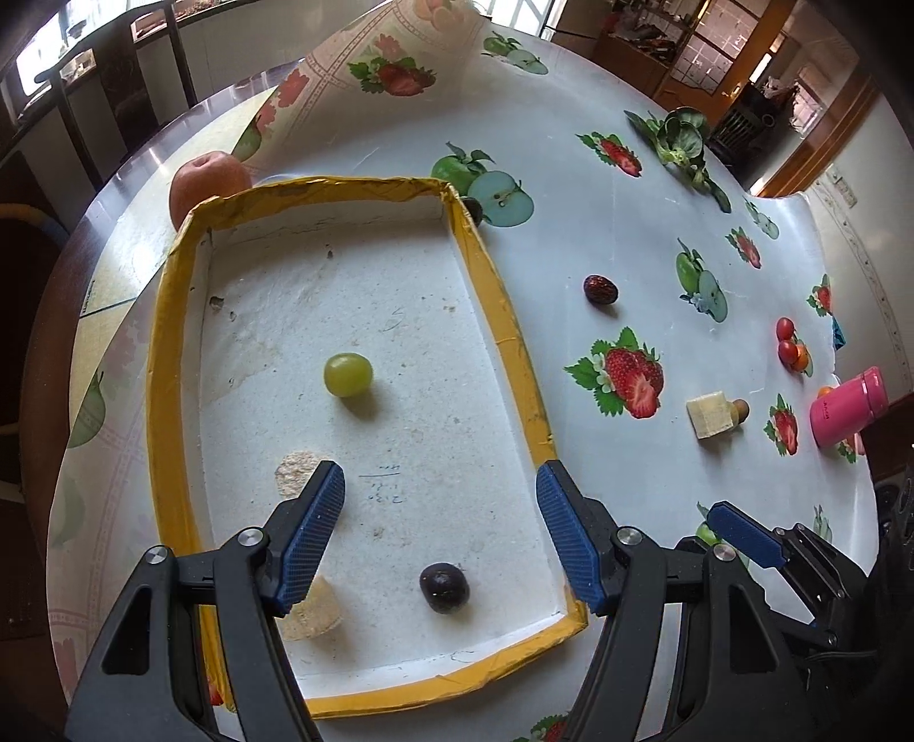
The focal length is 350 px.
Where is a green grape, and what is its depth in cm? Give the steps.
Position in the image: (349, 374)
Edges: (323, 377), (373, 373)
Size in pixels = √((373 - 323)² + (377 - 373)²) = 50 px
True size ≈ 2.7 cm
Distance = focal length × true size / size in pixels = 350 × 2.7 / 50 = 18.9 cm
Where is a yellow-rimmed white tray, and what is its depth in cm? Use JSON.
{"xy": [503, 320], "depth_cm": 19.2}
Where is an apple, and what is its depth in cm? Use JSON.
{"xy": [209, 186], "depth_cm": 17.7}
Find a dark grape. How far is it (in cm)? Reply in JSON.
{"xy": [444, 588], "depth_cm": 14.6}
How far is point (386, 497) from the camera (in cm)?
17.8
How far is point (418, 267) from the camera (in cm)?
23.4
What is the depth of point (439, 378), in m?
0.208
